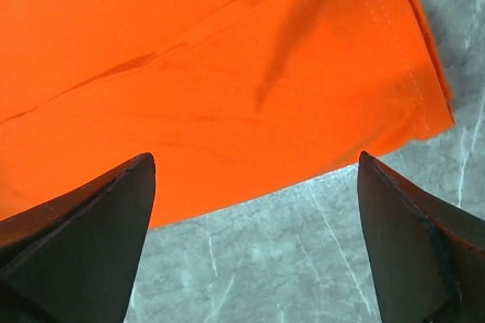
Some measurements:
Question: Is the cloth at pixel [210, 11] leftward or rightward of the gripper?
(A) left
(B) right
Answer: A

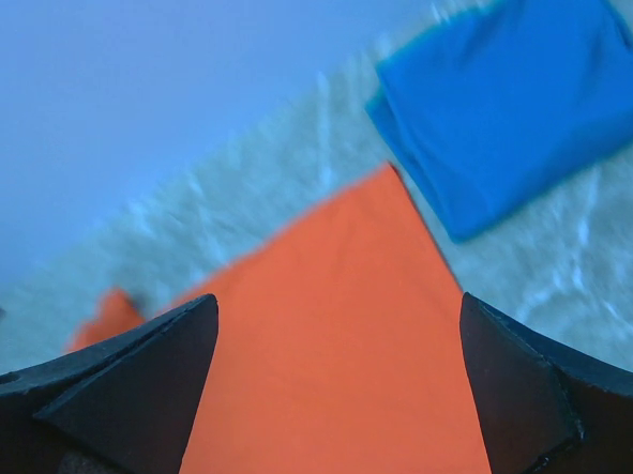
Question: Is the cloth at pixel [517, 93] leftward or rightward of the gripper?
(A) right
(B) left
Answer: A

